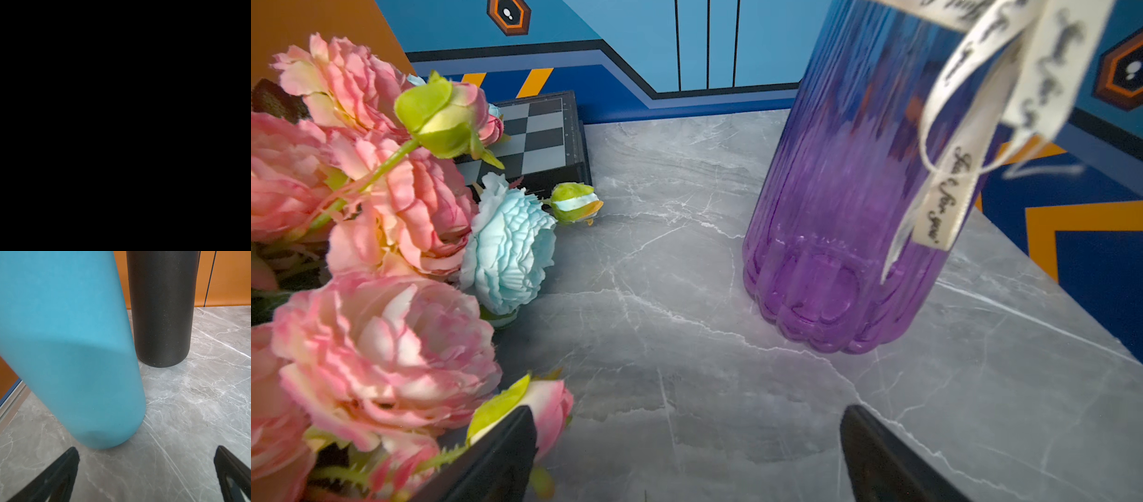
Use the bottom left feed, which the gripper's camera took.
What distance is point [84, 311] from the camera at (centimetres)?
7.2 cm
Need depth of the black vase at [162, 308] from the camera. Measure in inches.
6.3 in
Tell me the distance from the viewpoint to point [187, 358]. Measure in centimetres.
23.6 cm
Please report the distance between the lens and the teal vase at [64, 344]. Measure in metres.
0.077 m
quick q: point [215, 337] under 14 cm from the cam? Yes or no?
no
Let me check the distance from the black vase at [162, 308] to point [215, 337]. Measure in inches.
6.6 in
